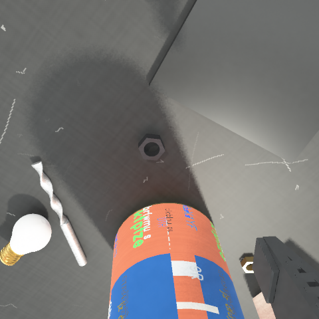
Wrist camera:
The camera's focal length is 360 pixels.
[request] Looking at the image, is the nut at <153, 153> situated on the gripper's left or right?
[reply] Right
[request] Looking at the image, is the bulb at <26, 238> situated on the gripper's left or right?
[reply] Left
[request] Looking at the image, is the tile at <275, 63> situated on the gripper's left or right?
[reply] Right
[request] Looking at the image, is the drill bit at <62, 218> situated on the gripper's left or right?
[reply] Left
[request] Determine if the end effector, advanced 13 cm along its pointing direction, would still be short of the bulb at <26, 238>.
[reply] No
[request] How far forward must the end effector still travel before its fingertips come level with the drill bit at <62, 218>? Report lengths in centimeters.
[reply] 8.5 cm
